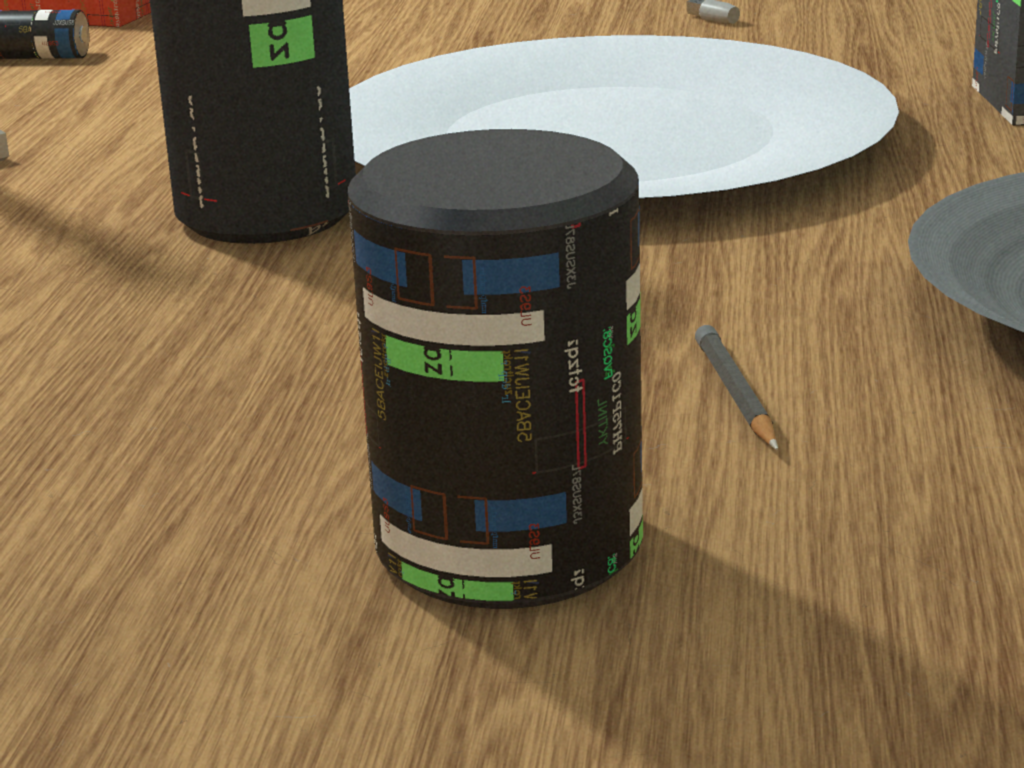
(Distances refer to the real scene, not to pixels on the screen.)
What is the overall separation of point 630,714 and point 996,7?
0.532 metres

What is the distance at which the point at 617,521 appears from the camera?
0.503 m

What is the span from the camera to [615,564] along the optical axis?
1.665ft

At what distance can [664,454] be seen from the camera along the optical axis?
581mm

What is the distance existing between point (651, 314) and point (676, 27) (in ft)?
1.365

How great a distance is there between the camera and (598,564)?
0.502 metres

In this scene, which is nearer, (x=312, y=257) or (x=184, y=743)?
(x=184, y=743)

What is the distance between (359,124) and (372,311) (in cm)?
39.7

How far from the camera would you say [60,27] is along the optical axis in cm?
103.1

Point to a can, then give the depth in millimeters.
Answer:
(501, 363), 469 millimeters

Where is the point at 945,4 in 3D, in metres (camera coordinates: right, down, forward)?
(0.244, -0.214, 1.084)

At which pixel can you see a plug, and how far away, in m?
(713,11), 1.059 m

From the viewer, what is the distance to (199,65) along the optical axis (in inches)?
28.87

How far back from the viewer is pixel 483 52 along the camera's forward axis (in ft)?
3.172

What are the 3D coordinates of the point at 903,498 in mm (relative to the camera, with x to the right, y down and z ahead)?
(112, 33, 550)

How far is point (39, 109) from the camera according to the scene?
0.957 meters

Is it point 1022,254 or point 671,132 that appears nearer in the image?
point 1022,254

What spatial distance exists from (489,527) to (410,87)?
1.544 feet

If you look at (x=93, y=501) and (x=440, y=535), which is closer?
(x=440, y=535)
